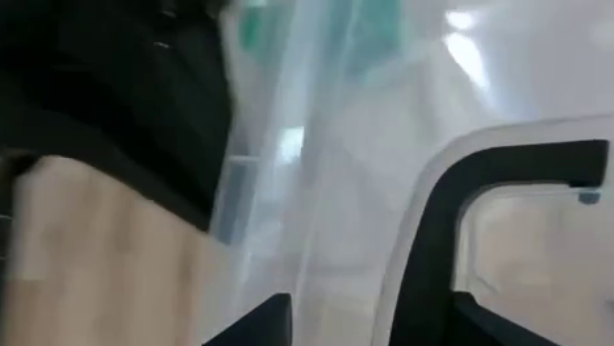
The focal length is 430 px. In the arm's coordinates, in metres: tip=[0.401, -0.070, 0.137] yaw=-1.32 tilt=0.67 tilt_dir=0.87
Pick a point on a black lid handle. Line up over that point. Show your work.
Black lid handle: pixel (424, 275)
Where the gripper would land: (455, 311)
Gap right in the picture ~ 0.016 m, after correcting for the viewing angle (in raw pixels, the point is left of the landing spot)
Gap up in the picture ~ 0.007 m
Picture right, in the arm's axes = (cos(yaw), sin(yaw)) = (cos(-1.32), sin(-1.32)) = (0.248, -0.969)
Picture up, in the arm's axes = (-sin(yaw), cos(yaw)) = (0.969, 0.248)
Move = gap right * picture right + gap up * picture up = 0.016 * (0.248, -0.969) + 0.007 * (0.969, 0.248) = (0.011, -0.014) m
Target = tip + move = (0.401, -0.070) + (0.011, -0.014) = (0.412, -0.084) m
Length of the move = sqrt(0.011**2 + (-0.014)**2) = 0.018 m
Lined up before moving (within 0.02 m)? 0.018 < 0.02, so yes
